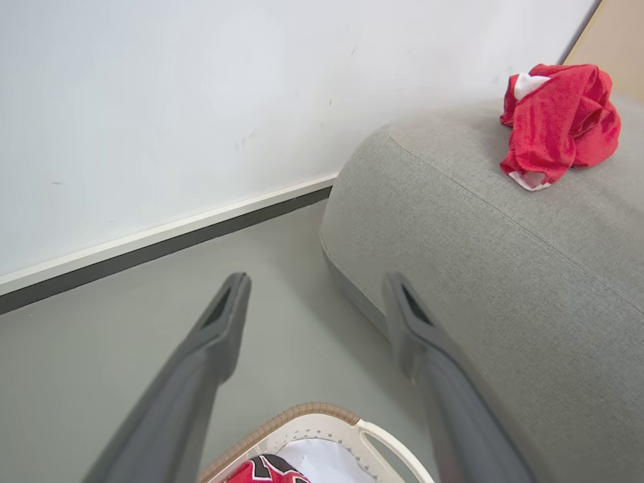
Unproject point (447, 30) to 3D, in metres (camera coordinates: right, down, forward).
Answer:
(0.288, -0.485, 0.771)

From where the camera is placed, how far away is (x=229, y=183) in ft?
2.05

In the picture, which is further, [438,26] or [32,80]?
[438,26]

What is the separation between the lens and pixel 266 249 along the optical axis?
0.70 meters

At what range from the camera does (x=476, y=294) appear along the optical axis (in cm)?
37.9

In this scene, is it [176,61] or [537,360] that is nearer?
[537,360]

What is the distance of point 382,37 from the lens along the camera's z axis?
0.66 meters

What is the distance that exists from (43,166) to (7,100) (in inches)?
3.37

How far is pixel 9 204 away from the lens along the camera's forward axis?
1.295 ft

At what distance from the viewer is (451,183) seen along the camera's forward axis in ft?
1.30

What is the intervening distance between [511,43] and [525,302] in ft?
3.26

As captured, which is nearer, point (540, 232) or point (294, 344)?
point (540, 232)

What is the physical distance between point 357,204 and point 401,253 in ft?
0.31

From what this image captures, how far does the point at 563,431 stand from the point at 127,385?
0.55m

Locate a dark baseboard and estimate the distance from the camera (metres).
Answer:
[100, 269], 0.539 metres

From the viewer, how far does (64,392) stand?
0.41 meters

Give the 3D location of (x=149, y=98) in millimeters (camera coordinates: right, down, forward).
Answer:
(-234, -194, 437)

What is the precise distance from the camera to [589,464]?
0.34 meters
